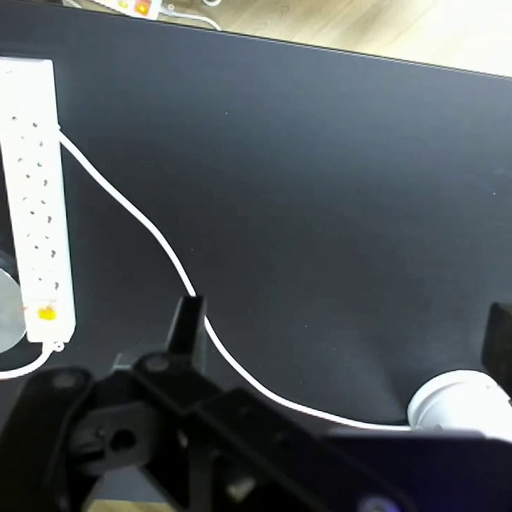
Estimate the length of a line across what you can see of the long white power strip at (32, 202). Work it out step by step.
Real size: about 6.0 cm
Edge pixels: (8, 206), (64, 199)
Size in pixels = sqrt((64 - 8)^2 + (206 - 199)^2) = 56 px
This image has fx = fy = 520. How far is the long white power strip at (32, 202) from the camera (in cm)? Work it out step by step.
Depth = focal length * real size / size in pixels = 520 * 6.0 / 56 = 55.7 cm
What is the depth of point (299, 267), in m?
0.658
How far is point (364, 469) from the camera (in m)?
0.077
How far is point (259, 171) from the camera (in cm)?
60.4
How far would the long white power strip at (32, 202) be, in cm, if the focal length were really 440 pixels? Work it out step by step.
Depth = focal length * real size / size in pixels = 440 * 6.0 / 56 = 47.1 cm
